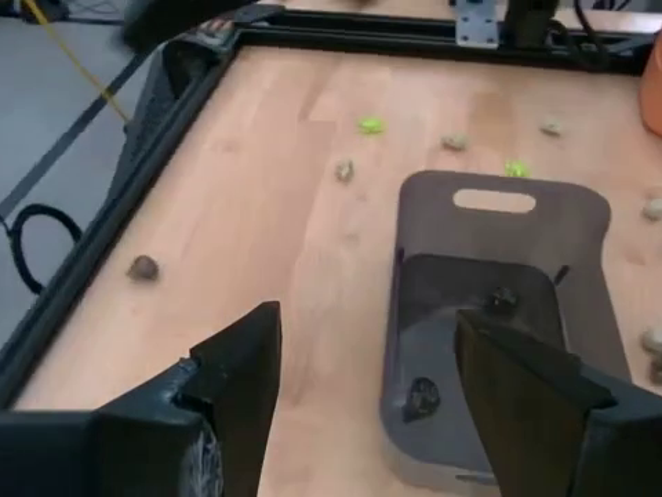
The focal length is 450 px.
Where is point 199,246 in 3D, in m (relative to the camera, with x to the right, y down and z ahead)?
(-0.115, -0.002, 0.388)

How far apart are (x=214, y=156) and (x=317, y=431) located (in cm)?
30.2

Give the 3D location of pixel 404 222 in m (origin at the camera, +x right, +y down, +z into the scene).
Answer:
(0.055, -0.019, 0.335)

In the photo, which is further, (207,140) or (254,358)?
(207,140)

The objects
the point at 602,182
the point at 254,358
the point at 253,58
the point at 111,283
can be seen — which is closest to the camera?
the point at 254,358

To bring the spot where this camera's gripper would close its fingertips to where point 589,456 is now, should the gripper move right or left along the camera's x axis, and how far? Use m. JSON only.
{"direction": "right", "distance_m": 0.026}

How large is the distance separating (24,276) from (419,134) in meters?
1.300

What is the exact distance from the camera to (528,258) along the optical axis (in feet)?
1.176

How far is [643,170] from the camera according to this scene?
1.445ft

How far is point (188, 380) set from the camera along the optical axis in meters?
0.067

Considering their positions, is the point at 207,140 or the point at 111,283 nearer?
the point at 111,283

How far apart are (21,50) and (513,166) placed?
310.6 cm

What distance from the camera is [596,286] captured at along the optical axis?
0.294 metres

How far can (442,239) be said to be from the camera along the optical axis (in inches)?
14.18

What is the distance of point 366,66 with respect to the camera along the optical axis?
576 mm

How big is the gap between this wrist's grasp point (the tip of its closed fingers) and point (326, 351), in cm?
22.0

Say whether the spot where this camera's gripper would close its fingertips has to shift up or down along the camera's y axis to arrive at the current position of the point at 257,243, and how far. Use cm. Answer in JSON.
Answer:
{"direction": "up", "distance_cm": 2.4}

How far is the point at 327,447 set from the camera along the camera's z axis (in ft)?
0.917

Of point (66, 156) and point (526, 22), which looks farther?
point (66, 156)

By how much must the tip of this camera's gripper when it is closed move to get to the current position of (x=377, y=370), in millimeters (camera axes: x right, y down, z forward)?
(23, 65, 203)

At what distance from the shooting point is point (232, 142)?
18.89 inches

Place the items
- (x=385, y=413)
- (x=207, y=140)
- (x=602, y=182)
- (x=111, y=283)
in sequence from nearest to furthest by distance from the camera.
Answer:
(x=385, y=413)
(x=111, y=283)
(x=602, y=182)
(x=207, y=140)

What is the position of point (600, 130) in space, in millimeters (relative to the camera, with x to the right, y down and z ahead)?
(291, -127, 483)

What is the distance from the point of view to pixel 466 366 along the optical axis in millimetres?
98

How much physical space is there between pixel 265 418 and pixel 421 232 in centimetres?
28.6

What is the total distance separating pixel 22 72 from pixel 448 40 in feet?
8.803

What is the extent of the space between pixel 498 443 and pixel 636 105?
568mm
